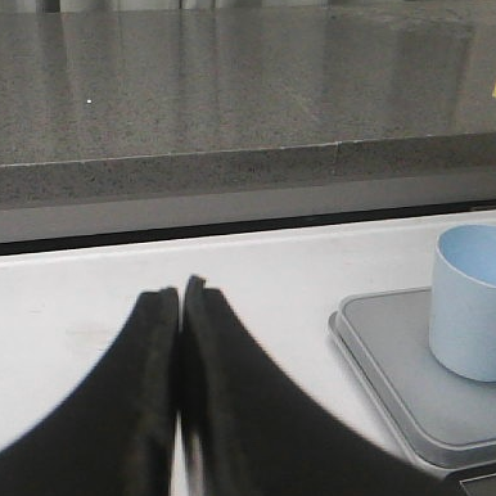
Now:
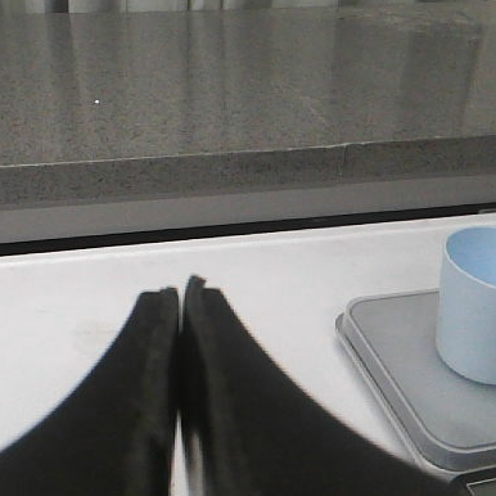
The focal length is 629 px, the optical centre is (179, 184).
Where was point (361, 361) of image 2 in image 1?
[354, 359]
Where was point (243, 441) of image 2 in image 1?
on the gripper
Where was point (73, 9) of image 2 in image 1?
[65, 9]
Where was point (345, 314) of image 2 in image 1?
[338, 312]
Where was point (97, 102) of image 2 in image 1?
[89, 101]
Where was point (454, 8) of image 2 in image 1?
[445, 6]
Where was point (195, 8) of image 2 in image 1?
[187, 7]
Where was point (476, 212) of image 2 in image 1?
[467, 210]
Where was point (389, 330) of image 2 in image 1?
[382, 328]
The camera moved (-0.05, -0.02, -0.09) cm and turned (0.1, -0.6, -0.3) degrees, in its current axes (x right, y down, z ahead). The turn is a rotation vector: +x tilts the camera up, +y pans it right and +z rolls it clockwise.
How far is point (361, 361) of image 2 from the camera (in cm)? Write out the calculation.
Match in image 1: (354, 359)
Lens distortion: small
Corrected for the turn = (354, 359) rotated by (-0.1, 0.6, 0.3) degrees = (360, 362)
Disparity in x = 360 − 361 = -1 px, too small to triangulate
Depth by eye ≈ 45.1 cm
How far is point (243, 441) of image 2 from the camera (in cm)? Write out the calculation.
Match in image 1: it moves with the camera, so can't triangulate
Depth by eye ≈ 6.9 cm
